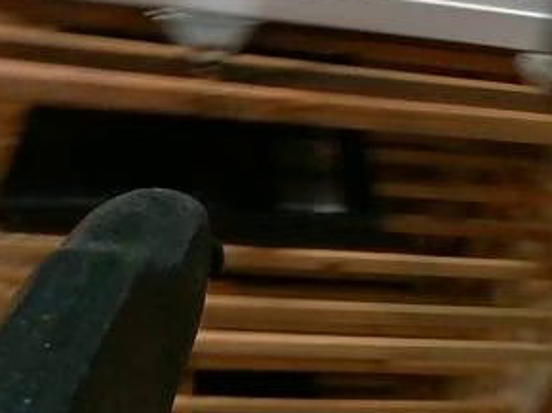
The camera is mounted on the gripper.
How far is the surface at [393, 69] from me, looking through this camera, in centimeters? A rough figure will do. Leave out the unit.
39

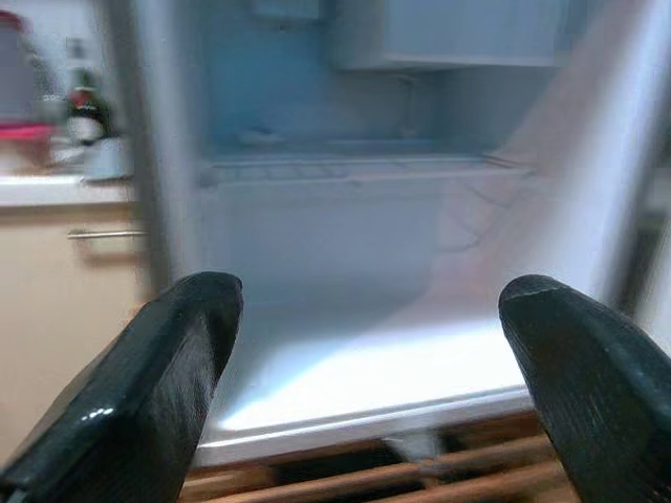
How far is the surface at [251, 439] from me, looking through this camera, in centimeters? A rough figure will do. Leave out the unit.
36

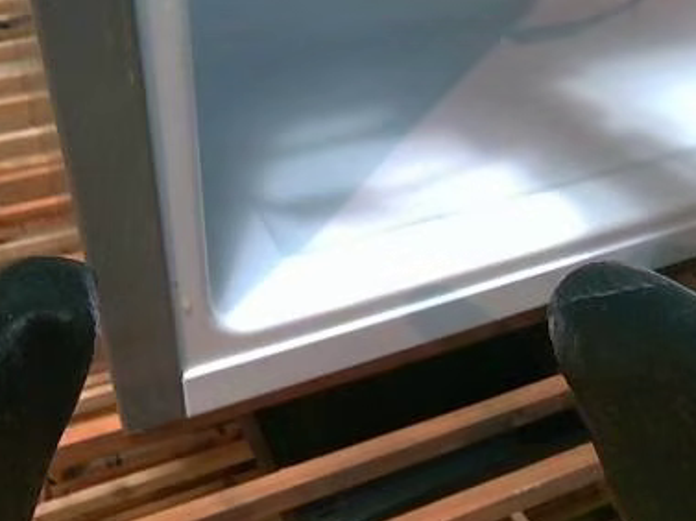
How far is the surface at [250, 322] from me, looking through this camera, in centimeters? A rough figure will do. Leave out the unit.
25

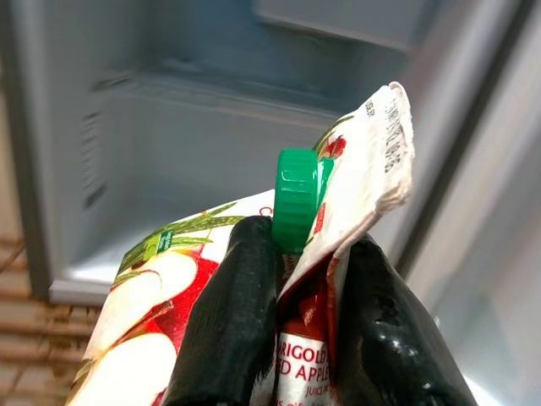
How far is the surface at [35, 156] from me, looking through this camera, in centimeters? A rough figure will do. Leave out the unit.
28

